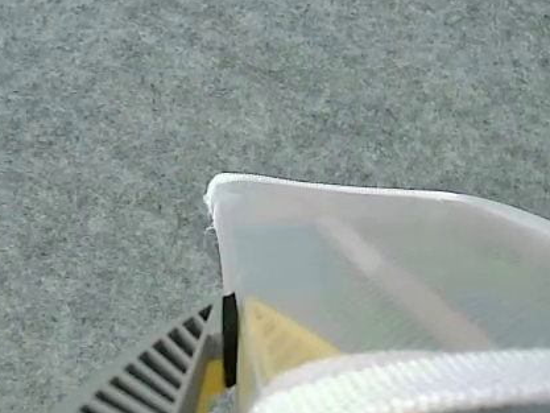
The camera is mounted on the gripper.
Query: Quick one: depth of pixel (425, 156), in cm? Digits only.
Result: 30.5
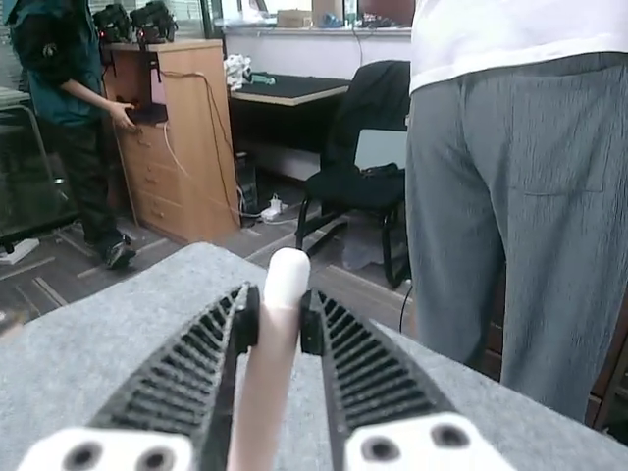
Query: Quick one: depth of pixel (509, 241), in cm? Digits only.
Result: 63.0
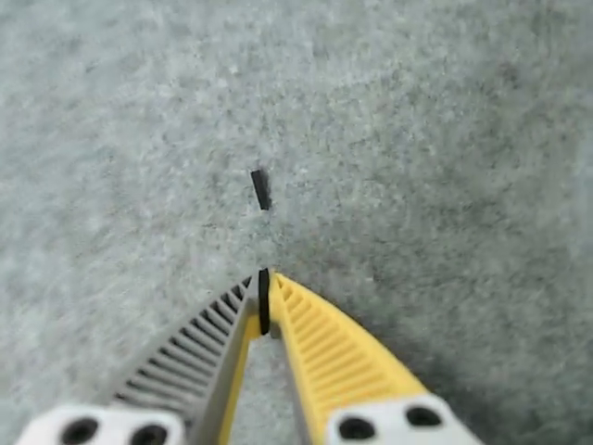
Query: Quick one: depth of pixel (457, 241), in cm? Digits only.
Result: 12.4
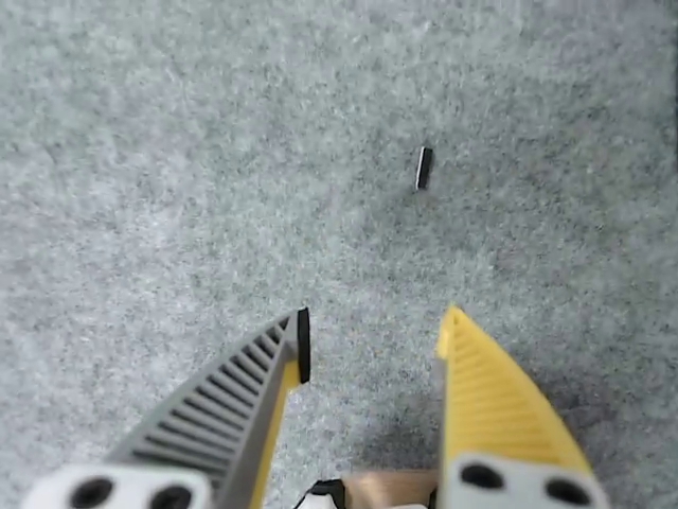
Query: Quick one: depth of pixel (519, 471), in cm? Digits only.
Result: 7.7
